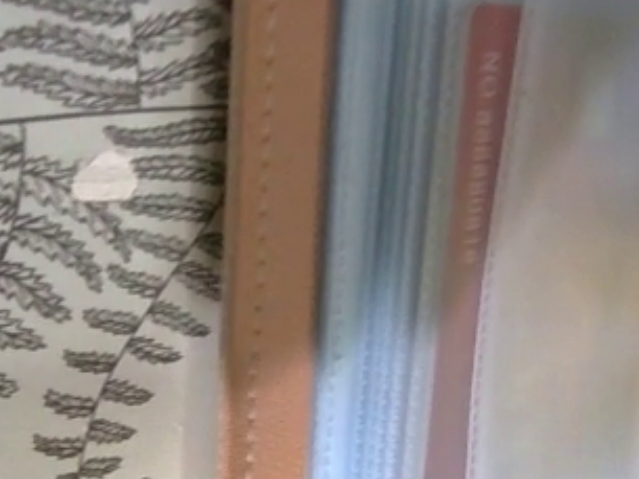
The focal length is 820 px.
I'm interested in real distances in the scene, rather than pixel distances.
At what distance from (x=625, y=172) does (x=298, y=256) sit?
0.181 ft

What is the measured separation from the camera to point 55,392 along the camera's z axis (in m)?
0.093

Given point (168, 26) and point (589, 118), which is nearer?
point (168, 26)

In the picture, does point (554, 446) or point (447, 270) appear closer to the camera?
point (447, 270)

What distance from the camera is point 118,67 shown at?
0.089m

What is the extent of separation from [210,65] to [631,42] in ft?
0.201

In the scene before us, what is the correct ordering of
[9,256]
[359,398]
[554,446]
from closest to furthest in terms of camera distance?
[9,256] → [359,398] → [554,446]

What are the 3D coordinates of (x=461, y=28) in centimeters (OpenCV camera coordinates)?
(1.7, -2.6, 9.9)

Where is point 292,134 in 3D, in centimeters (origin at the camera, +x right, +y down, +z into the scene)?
(-0.3, -1.2, 9.6)

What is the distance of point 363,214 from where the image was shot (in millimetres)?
101

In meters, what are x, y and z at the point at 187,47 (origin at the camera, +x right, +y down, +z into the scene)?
(-0.015, -0.022, 0.093)

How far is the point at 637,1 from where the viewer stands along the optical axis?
115 mm

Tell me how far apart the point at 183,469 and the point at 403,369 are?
31 millimetres

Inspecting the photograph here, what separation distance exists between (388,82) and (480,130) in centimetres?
1.4

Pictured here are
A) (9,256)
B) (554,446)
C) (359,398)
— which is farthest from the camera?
(554,446)

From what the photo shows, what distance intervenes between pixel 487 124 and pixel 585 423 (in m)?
0.057

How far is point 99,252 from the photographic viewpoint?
0.303ft

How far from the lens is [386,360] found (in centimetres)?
10.6

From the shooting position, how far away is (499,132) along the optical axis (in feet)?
0.346

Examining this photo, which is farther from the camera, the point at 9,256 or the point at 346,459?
the point at 346,459

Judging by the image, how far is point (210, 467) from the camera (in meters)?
0.108

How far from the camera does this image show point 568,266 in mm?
120

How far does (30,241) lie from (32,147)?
0.033ft
